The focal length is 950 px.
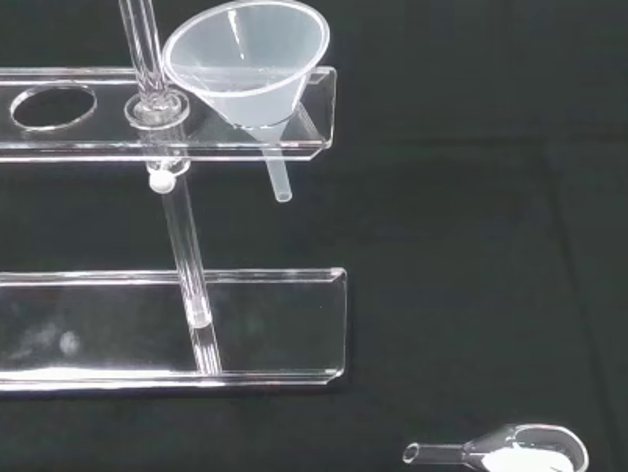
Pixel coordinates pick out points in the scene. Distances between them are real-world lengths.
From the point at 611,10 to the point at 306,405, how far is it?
56.3 centimetres

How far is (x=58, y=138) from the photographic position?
51.7 cm

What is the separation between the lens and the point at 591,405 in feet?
1.96

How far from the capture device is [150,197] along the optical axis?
76.3 cm

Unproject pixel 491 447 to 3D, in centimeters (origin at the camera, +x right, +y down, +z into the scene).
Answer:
(10.5, 12.5, 56.7)

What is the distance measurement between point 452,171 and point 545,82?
0.16m

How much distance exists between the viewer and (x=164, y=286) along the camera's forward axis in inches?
27.19

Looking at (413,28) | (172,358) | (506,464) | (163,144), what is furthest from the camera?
(413,28)

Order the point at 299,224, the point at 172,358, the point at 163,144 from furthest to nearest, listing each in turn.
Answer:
1. the point at 299,224
2. the point at 172,358
3. the point at 163,144

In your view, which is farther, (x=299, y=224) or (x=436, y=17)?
(x=436, y=17)

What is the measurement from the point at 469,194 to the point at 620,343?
17.7 centimetres

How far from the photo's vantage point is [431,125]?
816mm

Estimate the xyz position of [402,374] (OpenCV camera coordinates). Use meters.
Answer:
(0.057, 0.090, 0.622)

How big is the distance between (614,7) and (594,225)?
13.31 inches

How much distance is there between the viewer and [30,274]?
708 millimetres

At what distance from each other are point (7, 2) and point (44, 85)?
1.624 ft

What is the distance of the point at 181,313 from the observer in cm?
67.1

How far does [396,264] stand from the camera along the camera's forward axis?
69.4 cm

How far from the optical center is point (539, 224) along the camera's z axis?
0.72 metres

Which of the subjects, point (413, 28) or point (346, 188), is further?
point (413, 28)

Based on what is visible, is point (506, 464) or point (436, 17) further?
point (436, 17)

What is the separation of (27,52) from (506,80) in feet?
1.49

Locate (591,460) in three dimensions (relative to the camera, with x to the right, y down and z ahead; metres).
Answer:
(0.165, 0.133, 0.568)
